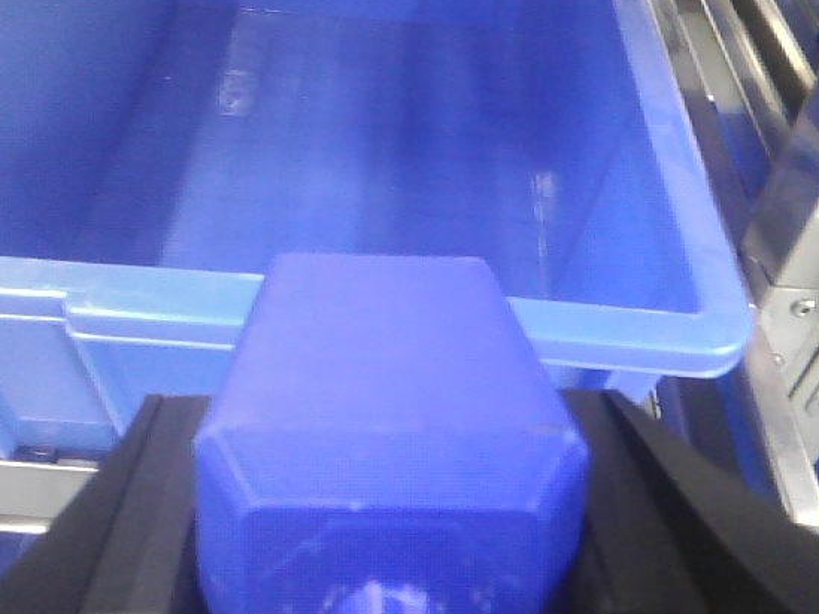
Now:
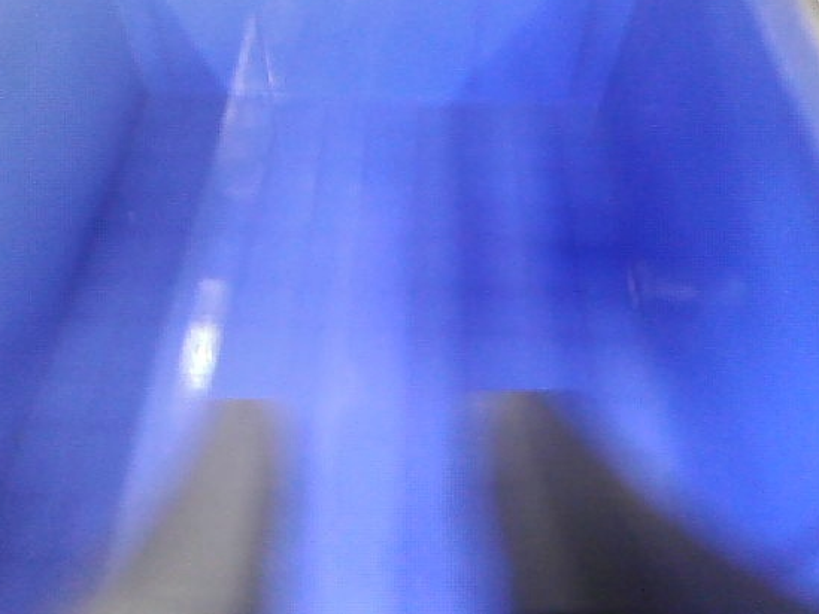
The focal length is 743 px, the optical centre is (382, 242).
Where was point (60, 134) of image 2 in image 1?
[128, 1]
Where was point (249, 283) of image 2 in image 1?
[254, 121]
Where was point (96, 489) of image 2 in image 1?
[149, 224]
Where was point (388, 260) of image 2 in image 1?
[354, 113]
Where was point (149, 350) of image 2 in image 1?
[183, 155]
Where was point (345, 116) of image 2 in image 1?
[327, 26]
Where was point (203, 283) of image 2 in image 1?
[221, 119]
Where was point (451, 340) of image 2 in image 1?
[395, 160]
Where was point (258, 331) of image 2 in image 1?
[260, 148]
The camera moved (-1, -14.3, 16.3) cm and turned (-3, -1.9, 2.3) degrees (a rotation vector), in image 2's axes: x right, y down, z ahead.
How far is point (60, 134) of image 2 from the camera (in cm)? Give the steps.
Same point in image 1: (128, 1)
Lens distortion: small
With the camera's turn undone = (128, 1) rotated by (3, 1.9, -2.3) degrees = (141, -30)
Disparity in y = -30 - 134 = -164 px
Pixels from centre = -30 - 242 = -272 px
Depth = (focal length * move down - pixels from centre * move ahead) / disparity = (743 * (-14.3) - (-272) * 16.3) / (-164) = (-10624.9 - (-4433.6)) / (-164) = -6191.3 / (-164) = 37.8 cm
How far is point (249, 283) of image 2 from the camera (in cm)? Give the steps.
Same point in image 1: (254, 121)
Lens distortion: small
With the camera's turn undone = (254, 121) rotated by (3, 1.9, -2.3) degrees = (273, 86)
Disparity in y = 86 - 283 = -197 px
Pixels from centre = 86 - 242 = -156 px
Depth = (focal length * move down - pixels from centre * move ahead) / disparity = (743 * (-14.3) - (-156) * 16.3) / (-197) = (-10624.9 - (-2542.8)) / (-197) = -8082.1 / (-197) = 41.0 cm
